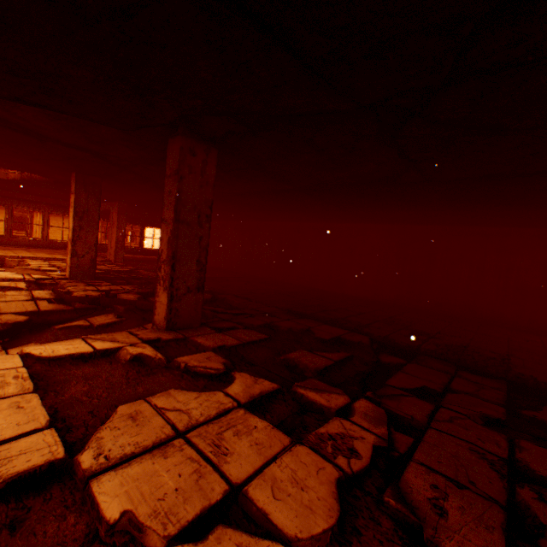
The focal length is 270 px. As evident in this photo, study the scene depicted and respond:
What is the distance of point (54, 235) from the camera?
27.5 metres

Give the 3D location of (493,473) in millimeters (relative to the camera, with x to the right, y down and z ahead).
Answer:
(1509, 1368, 1875)

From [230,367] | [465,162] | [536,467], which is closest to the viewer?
[536,467]

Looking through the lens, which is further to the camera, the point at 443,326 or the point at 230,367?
the point at 443,326

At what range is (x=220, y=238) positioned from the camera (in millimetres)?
15375

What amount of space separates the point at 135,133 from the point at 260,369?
146 inches

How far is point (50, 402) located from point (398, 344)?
15.1 feet

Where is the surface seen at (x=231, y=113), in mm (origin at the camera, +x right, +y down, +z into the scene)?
(-406, -1537, 2623)

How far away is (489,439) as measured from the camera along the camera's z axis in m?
2.23

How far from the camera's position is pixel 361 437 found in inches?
80.1

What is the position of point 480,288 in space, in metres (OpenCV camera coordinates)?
(5.87, 0.42, 7.75)

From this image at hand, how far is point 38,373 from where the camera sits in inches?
99.7

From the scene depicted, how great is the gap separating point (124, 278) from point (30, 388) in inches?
261

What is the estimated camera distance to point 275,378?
2.96 meters

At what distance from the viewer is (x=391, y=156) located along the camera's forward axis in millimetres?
3682

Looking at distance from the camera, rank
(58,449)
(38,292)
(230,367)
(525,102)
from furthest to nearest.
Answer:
(38,292) > (230,367) > (525,102) > (58,449)

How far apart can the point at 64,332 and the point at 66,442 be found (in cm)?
366

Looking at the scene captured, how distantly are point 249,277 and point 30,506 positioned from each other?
36.1 feet

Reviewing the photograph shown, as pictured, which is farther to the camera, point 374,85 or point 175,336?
point 175,336

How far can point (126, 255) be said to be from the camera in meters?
16.2

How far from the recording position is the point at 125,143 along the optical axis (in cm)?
440

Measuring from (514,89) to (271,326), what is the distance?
4190mm

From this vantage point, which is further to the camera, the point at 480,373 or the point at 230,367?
the point at 480,373
